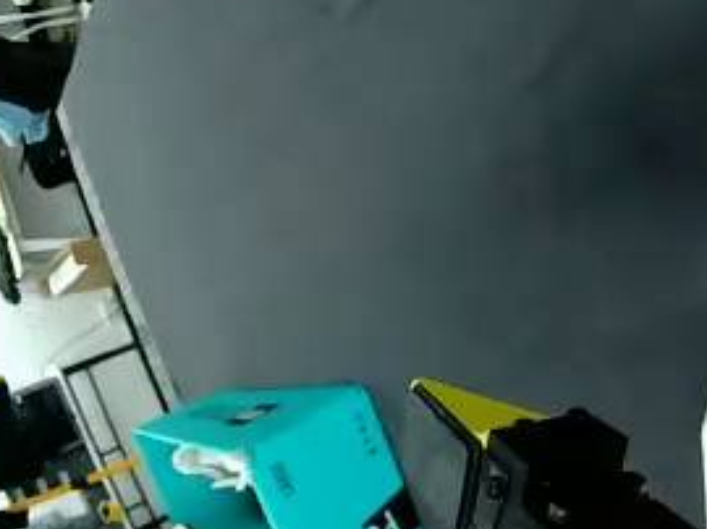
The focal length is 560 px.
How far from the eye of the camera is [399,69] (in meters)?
0.408

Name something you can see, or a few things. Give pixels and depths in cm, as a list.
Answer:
- shoebox [294, 522]: 49.3 cm

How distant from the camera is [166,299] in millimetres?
910

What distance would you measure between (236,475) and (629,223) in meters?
0.582

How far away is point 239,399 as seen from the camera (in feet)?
2.442

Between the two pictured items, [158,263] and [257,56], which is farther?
[158,263]

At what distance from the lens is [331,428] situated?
1.781 ft

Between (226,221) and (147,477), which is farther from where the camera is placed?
(147,477)

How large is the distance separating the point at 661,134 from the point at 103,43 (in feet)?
2.676

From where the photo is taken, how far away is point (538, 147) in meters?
0.353

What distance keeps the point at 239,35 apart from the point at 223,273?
0.322m

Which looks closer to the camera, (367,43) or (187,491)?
(367,43)

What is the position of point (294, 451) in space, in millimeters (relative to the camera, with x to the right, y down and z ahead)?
(-49, 180, 511)

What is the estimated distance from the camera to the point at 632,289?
0.335m

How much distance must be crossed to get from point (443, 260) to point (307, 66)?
0.691 ft

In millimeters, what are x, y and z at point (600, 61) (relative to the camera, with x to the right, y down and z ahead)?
(157, -113, 298)

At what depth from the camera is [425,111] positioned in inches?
16.03

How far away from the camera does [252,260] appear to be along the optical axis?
65.9 cm
